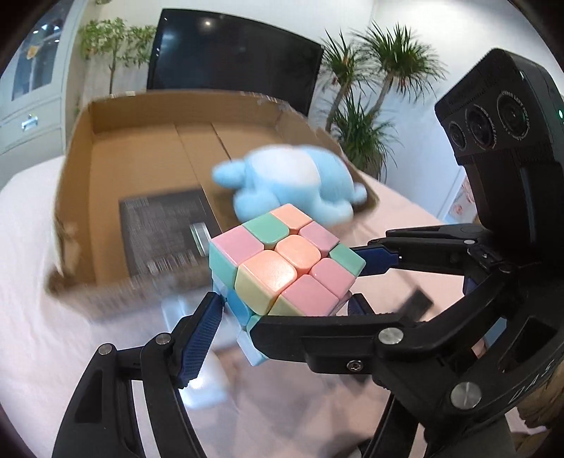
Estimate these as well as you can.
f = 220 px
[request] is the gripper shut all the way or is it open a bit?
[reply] partly open, closed around an object
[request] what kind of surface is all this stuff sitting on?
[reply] it's all on a pale, whitish tabletop in a bright room.
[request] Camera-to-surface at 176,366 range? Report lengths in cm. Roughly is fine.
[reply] 6
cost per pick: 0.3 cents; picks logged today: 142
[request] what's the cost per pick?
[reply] 0.3 cents
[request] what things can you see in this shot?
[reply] there's a pastel puzzle cube in a black gripper, a cardboard box, a blue and white plush toy, a dark screen and some green plants.
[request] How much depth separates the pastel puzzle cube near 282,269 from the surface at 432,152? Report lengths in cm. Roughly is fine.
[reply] 132
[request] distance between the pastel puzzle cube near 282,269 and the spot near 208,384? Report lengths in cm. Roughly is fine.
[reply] 11
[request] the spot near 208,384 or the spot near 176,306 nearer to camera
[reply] spot near 208,384
